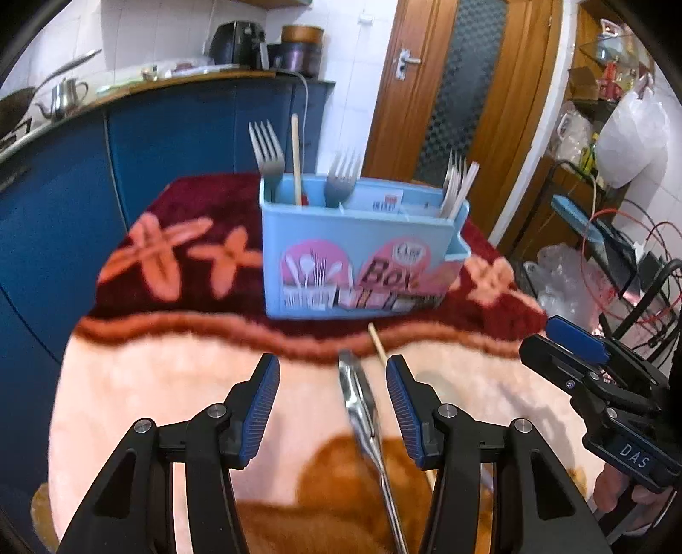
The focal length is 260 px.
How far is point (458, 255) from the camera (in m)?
0.221
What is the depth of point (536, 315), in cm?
28.3
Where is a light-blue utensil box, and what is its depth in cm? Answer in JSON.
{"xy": [382, 255], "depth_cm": 19.2}
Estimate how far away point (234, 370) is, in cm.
18.2
